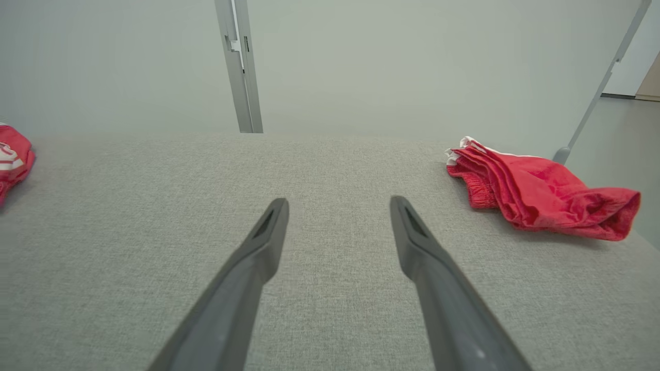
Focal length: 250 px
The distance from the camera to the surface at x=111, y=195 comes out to 29cm.
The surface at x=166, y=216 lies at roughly 26cm from the camera.
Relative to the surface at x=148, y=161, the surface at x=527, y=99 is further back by 35cm.
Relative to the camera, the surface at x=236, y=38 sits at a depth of 65cm.
